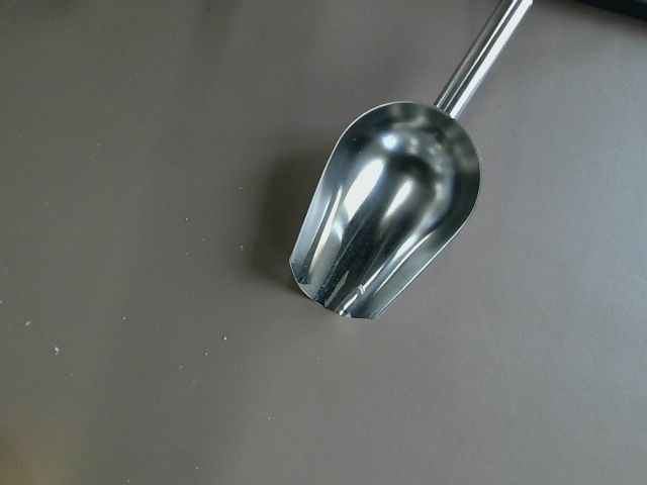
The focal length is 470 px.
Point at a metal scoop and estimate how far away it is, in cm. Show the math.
Location: (396, 192)
Endpoints: (354, 121), (479, 176)
Size in pixels = sqrt((479 - 354)^2 + (176 - 121)^2) = 137 px
Real size: about 8.8 cm
Distance = focal length * real size / size in pixels = 470 * 8.8 / 137 = 30.2 cm
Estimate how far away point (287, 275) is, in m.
0.330
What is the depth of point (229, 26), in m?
0.349
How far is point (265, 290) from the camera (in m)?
0.328
